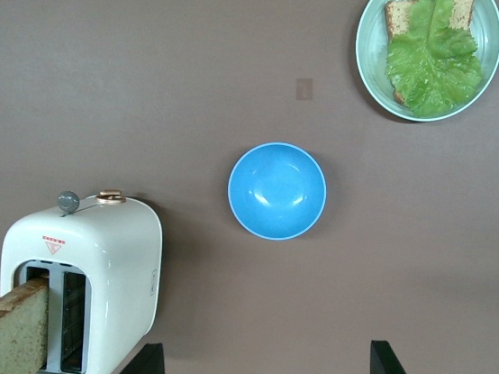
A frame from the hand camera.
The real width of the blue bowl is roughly 13 centimeters.
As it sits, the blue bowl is 5 centimeters tall.
